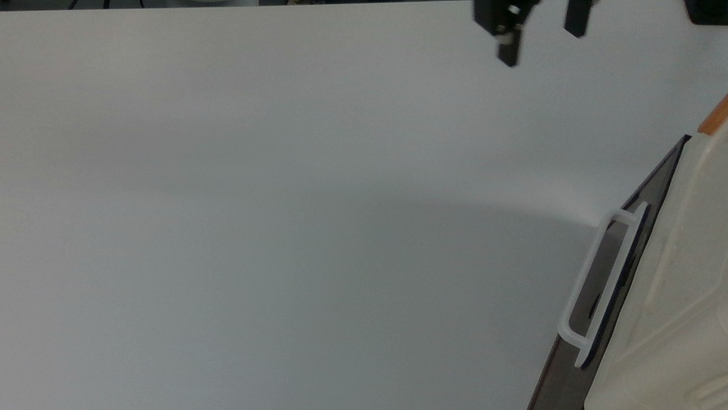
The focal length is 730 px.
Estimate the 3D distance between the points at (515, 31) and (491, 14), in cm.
3.7
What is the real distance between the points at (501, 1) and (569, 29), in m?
0.114
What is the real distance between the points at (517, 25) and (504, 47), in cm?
2.4
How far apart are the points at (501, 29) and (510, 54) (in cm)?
3.8
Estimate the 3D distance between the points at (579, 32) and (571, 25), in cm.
1.1
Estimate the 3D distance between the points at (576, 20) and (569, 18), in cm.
1.0
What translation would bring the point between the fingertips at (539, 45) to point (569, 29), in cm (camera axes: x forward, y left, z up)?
0.5, -2.8, 1.5
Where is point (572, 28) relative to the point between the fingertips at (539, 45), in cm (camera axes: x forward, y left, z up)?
-0.1, -2.9, 1.5
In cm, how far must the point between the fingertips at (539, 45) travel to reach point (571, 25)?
3.3
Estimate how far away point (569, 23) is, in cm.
64.5
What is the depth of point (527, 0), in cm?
57.7
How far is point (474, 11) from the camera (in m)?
0.598
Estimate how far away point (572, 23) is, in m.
0.640
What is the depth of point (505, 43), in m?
0.614
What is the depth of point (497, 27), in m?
0.587
